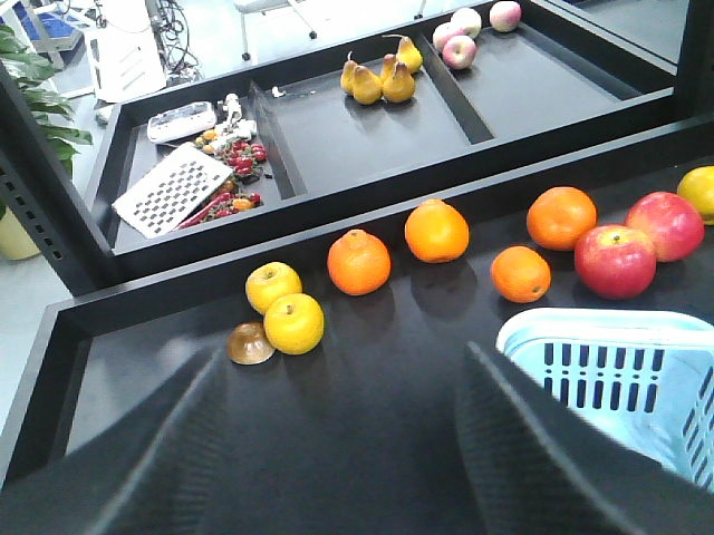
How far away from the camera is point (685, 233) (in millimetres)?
696

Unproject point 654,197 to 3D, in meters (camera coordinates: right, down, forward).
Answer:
(0.403, -0.059, 0.726)

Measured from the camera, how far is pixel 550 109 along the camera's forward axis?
3.708 ft

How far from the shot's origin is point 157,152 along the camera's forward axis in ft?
4.378

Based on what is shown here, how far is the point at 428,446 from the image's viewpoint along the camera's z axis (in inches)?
24.35

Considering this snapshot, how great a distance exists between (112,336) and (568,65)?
43.18 inches

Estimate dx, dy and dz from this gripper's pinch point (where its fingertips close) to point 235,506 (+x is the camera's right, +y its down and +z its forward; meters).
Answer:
(-0.118, 0.257, 0.486)

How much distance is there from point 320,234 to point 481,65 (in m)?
0.756

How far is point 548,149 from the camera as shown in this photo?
0.967m

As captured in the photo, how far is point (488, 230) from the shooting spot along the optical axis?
2.892ft

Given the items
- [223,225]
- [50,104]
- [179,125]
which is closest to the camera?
[223,225]

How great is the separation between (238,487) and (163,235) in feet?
1.512

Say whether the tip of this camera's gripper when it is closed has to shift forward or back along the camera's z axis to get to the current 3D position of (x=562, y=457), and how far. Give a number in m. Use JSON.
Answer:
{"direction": "back", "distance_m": 0.046}

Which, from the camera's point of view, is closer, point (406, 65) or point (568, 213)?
point (568, 213)

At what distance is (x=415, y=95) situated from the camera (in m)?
1.301

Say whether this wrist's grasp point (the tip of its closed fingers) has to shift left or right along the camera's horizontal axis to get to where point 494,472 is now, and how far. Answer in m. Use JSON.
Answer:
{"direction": "right", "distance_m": 0.026}

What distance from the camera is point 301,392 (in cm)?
70.6

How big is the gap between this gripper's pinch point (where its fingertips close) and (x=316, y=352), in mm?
644

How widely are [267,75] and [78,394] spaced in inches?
38.06

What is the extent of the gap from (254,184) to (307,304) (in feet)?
1.525

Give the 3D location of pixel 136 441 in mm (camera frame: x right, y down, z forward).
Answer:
(-29, 28, 79)

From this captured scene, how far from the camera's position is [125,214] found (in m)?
1.110

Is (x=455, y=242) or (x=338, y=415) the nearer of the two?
(x=338, y=415)

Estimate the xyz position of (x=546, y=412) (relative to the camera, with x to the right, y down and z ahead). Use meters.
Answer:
(0.031, 0.027, 0.087)

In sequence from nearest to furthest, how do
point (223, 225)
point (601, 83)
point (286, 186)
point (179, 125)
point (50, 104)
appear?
1. point (223, 225)
2. point (286, 186)
3. point (601, 83)
4. point (179, 125)
5. point (50, 104)

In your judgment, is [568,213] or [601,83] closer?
[568,213]

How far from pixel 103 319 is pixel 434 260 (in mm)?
512
